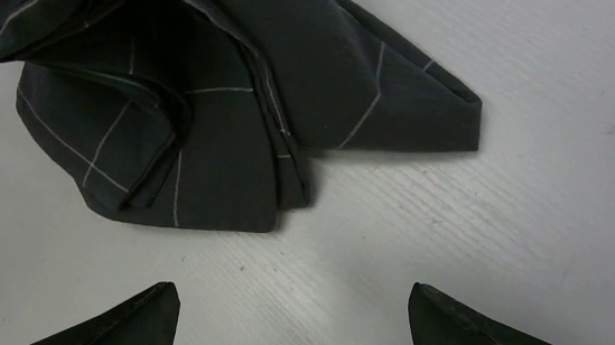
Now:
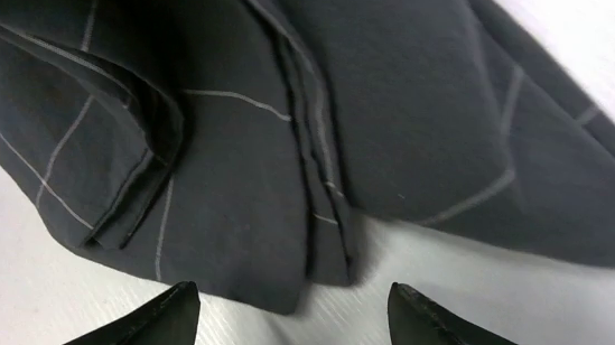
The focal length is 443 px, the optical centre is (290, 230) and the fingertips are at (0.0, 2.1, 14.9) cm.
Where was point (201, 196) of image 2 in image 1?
[198, 159]
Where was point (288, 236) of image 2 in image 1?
[262, 175]
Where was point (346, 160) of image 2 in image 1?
[288, 110]
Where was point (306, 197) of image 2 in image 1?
[269, 142]
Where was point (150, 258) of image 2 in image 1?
[169, 209]
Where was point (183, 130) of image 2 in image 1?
[190, 117]
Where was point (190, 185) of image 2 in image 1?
[194, 153]
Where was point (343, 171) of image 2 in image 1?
[288, 118]
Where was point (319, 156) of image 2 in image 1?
[273, 111]
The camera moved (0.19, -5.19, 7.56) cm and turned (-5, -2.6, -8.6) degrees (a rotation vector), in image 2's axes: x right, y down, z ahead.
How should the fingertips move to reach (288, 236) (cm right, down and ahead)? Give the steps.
Match in image 1: (262, 175)
Lens distortion: small
Without the rotation = (262, 175) rotated by (5, 2.6, 8.6) degrees = (293, 133)
Parallax in y = 133 - 236 = -103 px
Pixels from centre = 133 - 230 = -97 px
Depth = (focal length * move down - pixels from centre * move ahead) / parallax = (443 * (-5.19) - (-97) * 7.56) / (-103) = (-2299.17 - (-733.32)) / (-103) = -1565.85 / (-103) = 15.2 cm
Right of the camera = (x - centre x) * depth / focal length = (288 - 290) * 15.2 / 443 = -0.1 cm
Down from the camera = (y - centre y) * depth / focal length = (236 - 230) * 15.2 / 443 = 0.2 cm
From the fingertips = (right, down, depth) - fingertips = (-0.1, 0.2, 15.2) - (0.0, 2.1, 14.9) = (-0.1, -1.9, 0.3) cm
Between the fingers? no
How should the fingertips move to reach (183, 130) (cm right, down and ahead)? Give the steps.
Match in image 1: (190, 117)
Lens distortion: small
Without the rotation = (190, 117) rotated by (5, 2.6, 8.6) degrees = (230, 63)
Parallax in y = 63 - 130 = -67 px
Pixels from centre = 63 - 230 = -167 px
Depth = (focal length * move down - pixels from centre * move ahead) / parallax = (443 * (-5.19) - (-167) * 7.56) / (-67) = (-2299.17 - (-1262.52)) / (-67) = -1036.65 / (-67) = 15.5 cm
Right of the camera = (x - centre x) * depth / focal length = (183 - 290) * 15.5 / 443 = -3.7 cm
Down from the camera = (y - centre y) * depth / focal length = (130 - 230) * 15.5 / 443 = -3.5 cm
From the fingertips = (right, down, depth) - fingertips = (-3.7, -3.5, 15.5) - (0.0, 2.1, 14.9) = (-3.7, -5.6, 0.6) cm
Between the fingers? no
